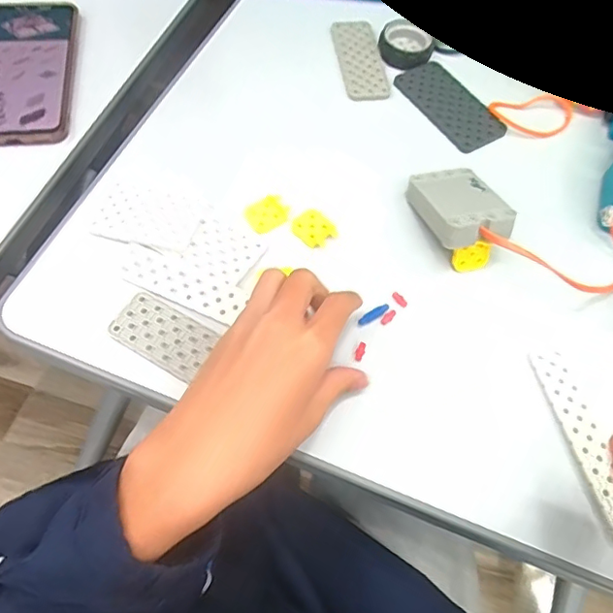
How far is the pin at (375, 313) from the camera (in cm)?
36.4
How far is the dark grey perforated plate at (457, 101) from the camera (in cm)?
46.2
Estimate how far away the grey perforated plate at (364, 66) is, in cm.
48.1
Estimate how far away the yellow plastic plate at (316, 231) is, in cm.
39.0
